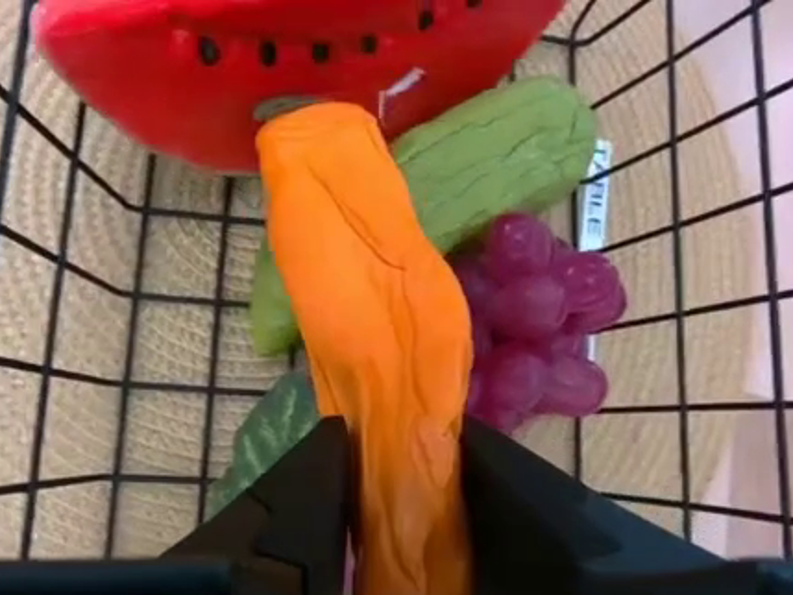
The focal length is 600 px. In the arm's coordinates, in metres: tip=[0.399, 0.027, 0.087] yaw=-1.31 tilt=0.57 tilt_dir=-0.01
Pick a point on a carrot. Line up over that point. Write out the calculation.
Carrot: pixel (378, 298)
Where the gripper would land: (395, 443)
Gap right in the image ≈ -0.006 m
Gap up in the image ≈ 0.022 m
Image right, in the arm's axes = (cos(yaw), sin(yaw)) = (cos(-1.31), sin(-1.31)) = (0.258, -0.966)
Image up, in the arm's axes = (-sin(yaw), cos(yaw)) = (0.966, 0.258)
Move = gap right × image right + gap up × image up = -0.006 × (0.258, -0.966) + 0.022 × (0.966, 0.258) = (0.020, 0.011) m
New position = tip + move = (0.399, 0.027) + (0.020, 0.011) = (0.419, 0.038) m
Length of the move = √(0.020² + 0.011²) = 0.023 m
Lined up already (within 0.02 m)? 0.023 ≥ 0.02, so no
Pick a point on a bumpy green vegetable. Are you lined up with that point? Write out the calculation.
Bumpy green vegetable: pixel (492, 159)
Where the gripper would land: (395, 443)
Gap right in the image ≈ 0.043 m
Gap up in the image ≈ 0.082 m
Image right, in the arm's axes = (cos(yaw), sin(yaw)) = (cos(-1.31), sin(-1.31)) = (0.258, -0.966)
Image up, in the arm's axes = (-sin(yaw), cos(yaw)) = (0.966, 0.258)
Move = gap right × image right + gap up × image up = 0.043 × (0.258, -0.966) + 0.082 × (0.966, 0.258) = (0.090, -0.020) m
New position = tip + move = (0.399, 0.027) + (0.090, -0.020) = (0.489, 0.007) m
Length of the move = √(0.090² + (-0.020)²) = 0.092 m
Lined up (within 0.02 m)? 0.092 ≥ 0.02, so no
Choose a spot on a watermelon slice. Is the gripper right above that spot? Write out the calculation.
Watermelon slice: pixel (176, 63)
Where the gripper would land: (395, 443)
Gap right in the image ≈ -0.044 m
Gap up in the image ≈ 0.085 m
Image right, in the arm's axes = (cos(yaw), sin(yaw)) = (cos(-1.31), sin(-1.31)) = (0.258, -0.966)
Image up, in the arm's axes = (-sin(yaw), cos(yaw)) = (0.966, 0.258)
Move = gap right × image right + gap up × image up = -0.044 × (0.258, -0.966) + 0.085 × (0.966, 0.258) = (0.071, 0.064) m
New position = tip + move = (0.399, 0.027) + (0.071, 0.064) = (0.470, 0.091) m
Length of the move = √(0.071² + 0.064²) = 0.096 m
Lined up (within 0.02 m)? 0.096 ≥ 0.02, so no
